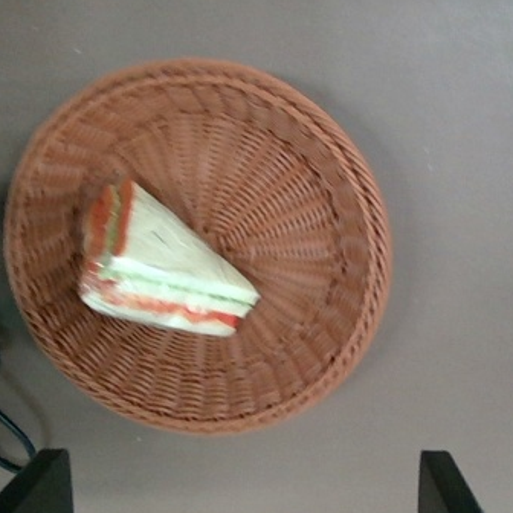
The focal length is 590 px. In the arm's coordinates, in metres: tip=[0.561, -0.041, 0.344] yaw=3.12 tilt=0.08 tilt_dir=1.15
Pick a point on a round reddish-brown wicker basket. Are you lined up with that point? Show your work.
Round reddish-brown wicker basket: at (306, 200)
Spot straight below the gripper: (289, 235)
Error right in the image ~ 0.013 m
Error up in the image ~ 0.028 m
Image right, in the arm's axes = (cos(yaw), sin(yaw)) = (cos(3.12), sin(3.12)) = (-1.000, 0.022)
Image up, in the arm's axes = (-sin(yaw), cos(yaw)) = (-0.022, -1.000)
Move = error right * image right + error up * image up = 0.013 * (-1.000, 0.022) + 0.028 * (-0.022, -1.000) = (-0.014, -0.028) m
New position = tip + move = (0.561, -0.041) + (-0.014, -0.028) = (0.547, -0.069) m
Length of the move = sqrt((-0.014)**2 + (-0.028)**2) = 0.031 m
Lined up (within 0.02 m)? 0.031 >= 0.02, so no
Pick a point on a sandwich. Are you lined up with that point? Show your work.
Sandwich: at (162, 269)
Spot straight below the gripper: (289, 235)
Error right in the image ~ -0.083 m
Error up in the image ~ -0.005 m
Image right, in the arm's axes = (cos(yaw), sin(yaw)) = (cos(3.12), sin(3.12)) = (-1.000, 0.022)
Image up, in the arm's axes = (-sin(yaw), cos(yaw)) = (-0.022, -1.000)
Move = error right * image right + error up * image up = -0.083 * (-1.000, 0.022) + (-0.005) * (-0.022, -1.000) = (0.083, 0.003) m
New position = tip + move = (0.561, -0.041) + (0.083, 0.003) = (0.644, -0.038) m
Length of the move = sqrt(0.083**2 + 0.003**2) = 0.083 m
Lined up (within 0.02 m)? 0.083 >= 0.02, so no
